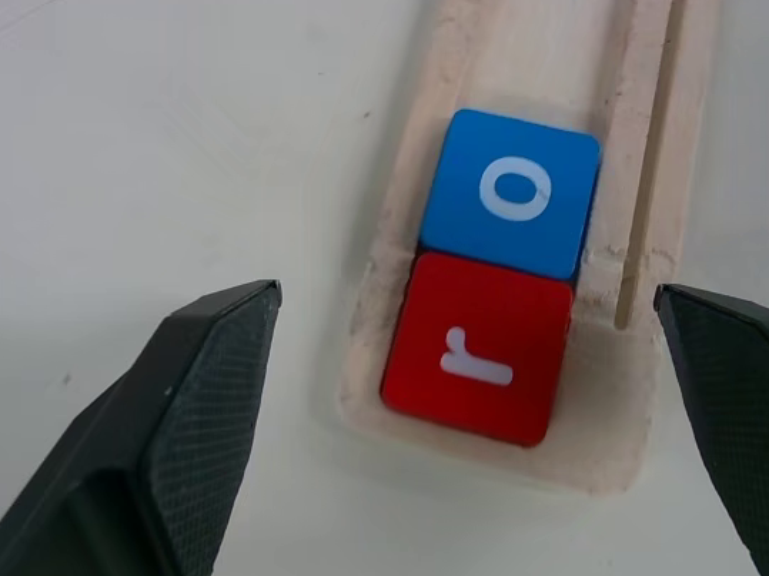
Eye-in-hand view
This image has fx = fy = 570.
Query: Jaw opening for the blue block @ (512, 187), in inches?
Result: 1.3
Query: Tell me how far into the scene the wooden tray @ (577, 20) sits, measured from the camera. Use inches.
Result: 5.6
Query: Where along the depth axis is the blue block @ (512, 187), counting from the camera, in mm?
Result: 117
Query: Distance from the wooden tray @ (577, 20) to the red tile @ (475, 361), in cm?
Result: 9.1
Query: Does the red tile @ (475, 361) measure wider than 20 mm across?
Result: Yes
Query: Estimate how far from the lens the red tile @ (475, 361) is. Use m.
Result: 0.108
